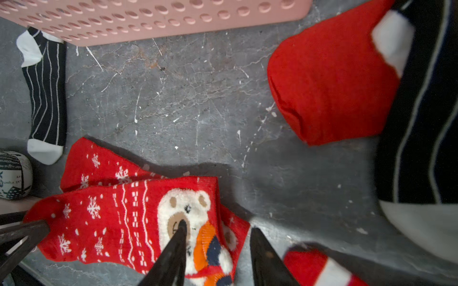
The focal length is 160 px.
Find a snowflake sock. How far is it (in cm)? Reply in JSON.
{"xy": [314, 268], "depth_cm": 11.5}
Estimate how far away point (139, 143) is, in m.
0.179
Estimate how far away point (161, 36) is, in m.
0.161
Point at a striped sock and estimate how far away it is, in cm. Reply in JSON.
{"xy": [42, 48], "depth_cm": 23.0}
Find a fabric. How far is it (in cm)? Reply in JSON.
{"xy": [334, 82], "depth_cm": 11.3}
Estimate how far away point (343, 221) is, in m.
0.117
